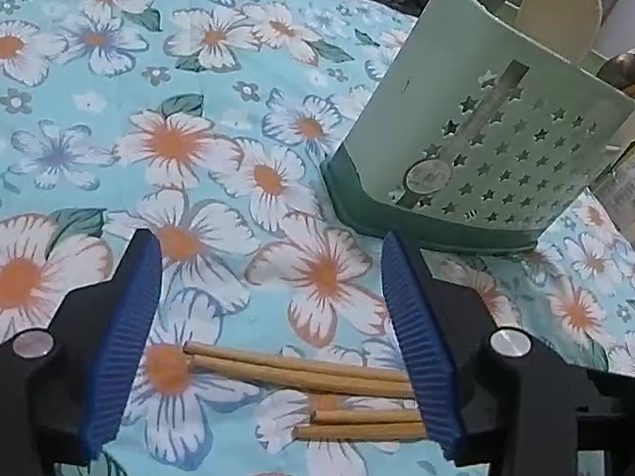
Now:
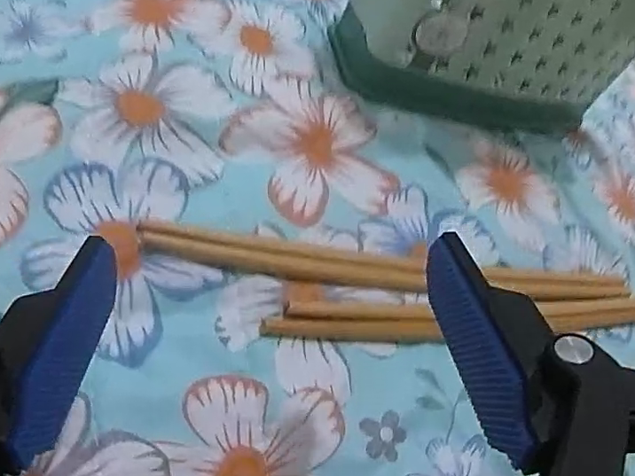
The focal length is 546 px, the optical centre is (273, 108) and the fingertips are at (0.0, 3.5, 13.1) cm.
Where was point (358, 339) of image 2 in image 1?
[371, 439]
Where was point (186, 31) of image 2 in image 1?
[206, 168]
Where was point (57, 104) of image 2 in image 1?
[105, 236]
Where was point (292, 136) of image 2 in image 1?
[305, 268]
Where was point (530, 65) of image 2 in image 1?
[499, 200]
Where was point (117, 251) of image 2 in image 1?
[169, 371]
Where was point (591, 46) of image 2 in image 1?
[552, 182]
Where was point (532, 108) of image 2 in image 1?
[496, 235]
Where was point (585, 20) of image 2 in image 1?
[549, 162]
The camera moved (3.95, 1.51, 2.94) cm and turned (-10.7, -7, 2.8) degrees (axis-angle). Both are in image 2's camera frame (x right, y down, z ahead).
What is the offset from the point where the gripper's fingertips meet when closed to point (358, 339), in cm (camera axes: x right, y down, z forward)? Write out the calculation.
In image 1: (371, 439)
Lens distortion: too large to triangulate
Depth ~ 17.5 cm
Right of the camera ~ 3.0 cm
Down from the camera ~ 8.0 cm
Offset = (right, down, depth) - fingertips = (3.0, 8.0, 17.5) - (0.0, 3.5, 13.1) = (3.0, 4.5, 4.4) cm
Would closing now pinch that exact spot? no
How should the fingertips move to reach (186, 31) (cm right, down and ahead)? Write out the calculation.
In image 1: (206, 168)
Lens distortion: small
Corrected for the turn = (206, 168) rotated by (10.7, 7, -2.8) degrees = (274, 67)
Shift in x = 274 - 186 = 88 px
Pixels from centre = 274 - 273 = 1 px
Depth = (focal length * move right - pixels from centre * move ahead) / shift = (546 * 3.95 - 1 * 2.94) / 88 = (2156.7 - 2.94) / 88 = 2153.76 / 88 = 24.5 cm
Right of the camera = (x - centre x) * depth / focal length = (186 - 273) * 24.5 / 546 = -3.9 cm
Down from the camera = (y - centre y) * depth / focal length = (31 - 108) * 24.5 / 546 = -3.5 cm
Offset = (right, down, depth) - fingertips = (-3.9, -3.5, 24.5) - (0.0, 3.5, 13.1) = (-3.9, -7.0, 11.4) cm
Would closing now pinch that exact spot? no
